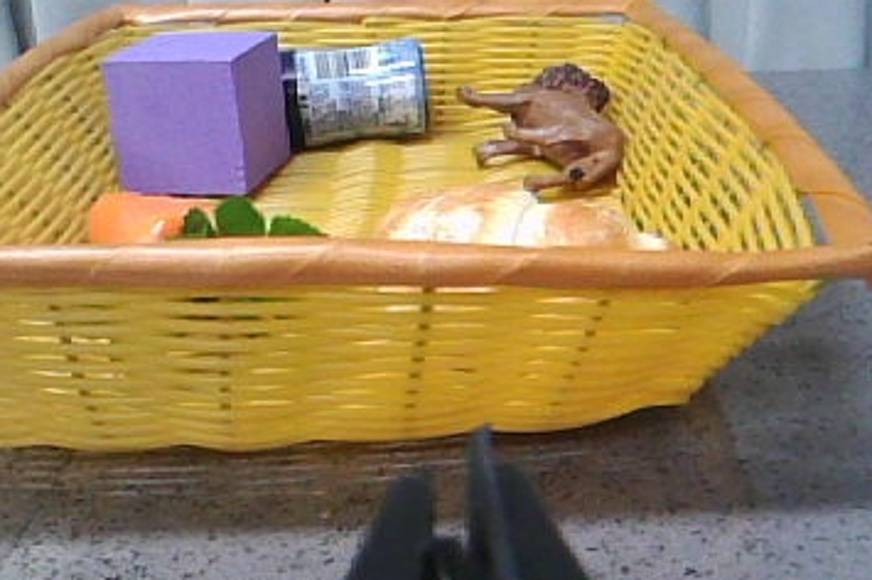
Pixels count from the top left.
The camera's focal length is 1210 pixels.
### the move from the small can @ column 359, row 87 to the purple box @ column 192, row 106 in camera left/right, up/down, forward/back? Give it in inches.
left by 2.6in / down by 0.6in / back by 2.5in

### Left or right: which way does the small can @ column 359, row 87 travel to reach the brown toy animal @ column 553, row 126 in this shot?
right

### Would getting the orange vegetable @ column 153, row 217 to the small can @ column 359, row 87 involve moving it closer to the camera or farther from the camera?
farther

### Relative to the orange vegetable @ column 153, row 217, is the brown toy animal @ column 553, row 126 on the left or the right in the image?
right

